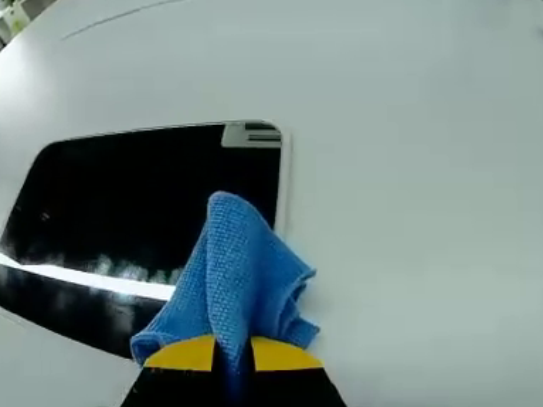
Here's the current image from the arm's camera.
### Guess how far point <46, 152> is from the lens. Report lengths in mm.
218 mm

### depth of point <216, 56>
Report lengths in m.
0.260 m

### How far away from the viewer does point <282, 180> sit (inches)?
6.8 in

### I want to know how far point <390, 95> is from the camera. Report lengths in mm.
211 mm

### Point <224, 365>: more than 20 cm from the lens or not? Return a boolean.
false

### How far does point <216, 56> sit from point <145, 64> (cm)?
8.2 cm

